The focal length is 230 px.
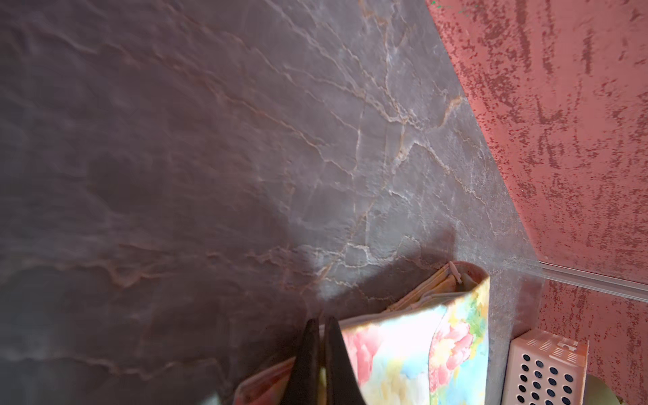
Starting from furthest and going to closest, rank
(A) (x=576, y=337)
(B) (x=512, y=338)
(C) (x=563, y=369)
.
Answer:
(A) (x=576, y=337) → (B) (x=512, y=338) → (C) (x=563, y=369)

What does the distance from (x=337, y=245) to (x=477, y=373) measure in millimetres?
163

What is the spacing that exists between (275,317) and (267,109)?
0.246ft

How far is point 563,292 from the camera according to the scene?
23.63 inches

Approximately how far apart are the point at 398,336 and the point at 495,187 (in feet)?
0.758

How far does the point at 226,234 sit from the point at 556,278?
866 millimetres

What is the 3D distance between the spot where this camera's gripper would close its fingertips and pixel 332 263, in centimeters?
2.7

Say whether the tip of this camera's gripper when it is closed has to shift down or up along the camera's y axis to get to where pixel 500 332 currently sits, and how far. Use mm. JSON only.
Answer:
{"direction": "down", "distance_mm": 131}

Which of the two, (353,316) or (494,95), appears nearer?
(353,316)

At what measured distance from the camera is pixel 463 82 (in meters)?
0.218

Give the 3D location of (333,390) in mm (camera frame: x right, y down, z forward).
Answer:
(3, 48, 61)

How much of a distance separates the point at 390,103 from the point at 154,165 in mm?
115

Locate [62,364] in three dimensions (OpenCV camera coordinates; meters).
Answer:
(-0.062, 0.037, 0.054)

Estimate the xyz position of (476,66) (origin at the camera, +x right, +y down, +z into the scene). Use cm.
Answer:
(13.5, -11.0, 19.9)

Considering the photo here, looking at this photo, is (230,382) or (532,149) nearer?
(230,382)

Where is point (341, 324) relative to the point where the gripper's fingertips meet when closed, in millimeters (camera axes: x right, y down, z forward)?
(9, 3, 11)

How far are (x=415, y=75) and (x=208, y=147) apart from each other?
13.0 centimetres

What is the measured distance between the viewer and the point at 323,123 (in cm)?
9.8

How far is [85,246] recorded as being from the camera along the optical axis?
0.181ft

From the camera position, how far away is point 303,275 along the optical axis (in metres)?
0.098

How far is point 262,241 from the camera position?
3.34 inches

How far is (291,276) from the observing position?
0.094 metres

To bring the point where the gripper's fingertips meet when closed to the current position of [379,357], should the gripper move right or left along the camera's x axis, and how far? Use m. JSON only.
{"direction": "right", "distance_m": 0.029}

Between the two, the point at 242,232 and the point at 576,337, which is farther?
the point at 576,337

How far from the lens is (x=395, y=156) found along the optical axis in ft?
0.440

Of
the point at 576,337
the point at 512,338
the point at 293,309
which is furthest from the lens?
the point at 576,337

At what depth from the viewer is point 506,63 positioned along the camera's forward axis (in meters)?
0.187
